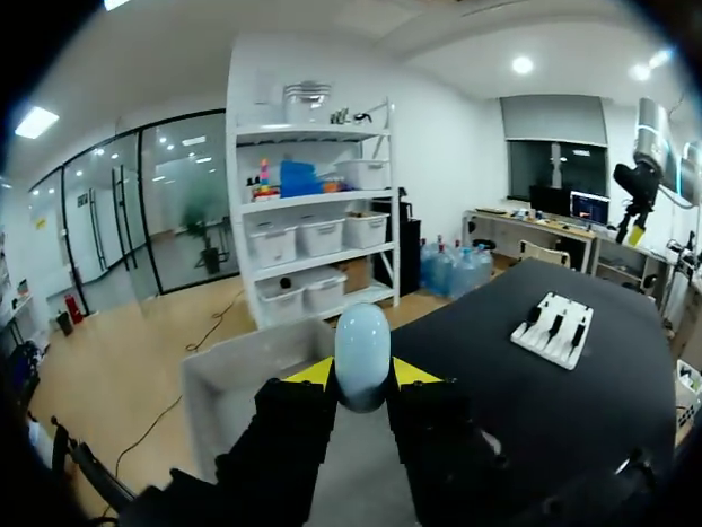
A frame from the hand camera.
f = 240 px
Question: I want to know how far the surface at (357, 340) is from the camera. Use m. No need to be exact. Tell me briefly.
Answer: 0.1 meters, roughly.

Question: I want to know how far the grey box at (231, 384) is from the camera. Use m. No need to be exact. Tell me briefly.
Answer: 0.3 meters, roughly.

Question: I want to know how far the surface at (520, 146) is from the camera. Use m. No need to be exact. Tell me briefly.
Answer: 2.4 meters, roughly.

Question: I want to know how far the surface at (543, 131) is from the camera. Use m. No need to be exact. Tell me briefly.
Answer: 2.0 meters, roughly.

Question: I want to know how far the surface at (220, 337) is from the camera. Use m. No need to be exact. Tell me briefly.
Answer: 1.7 meters, roughly.

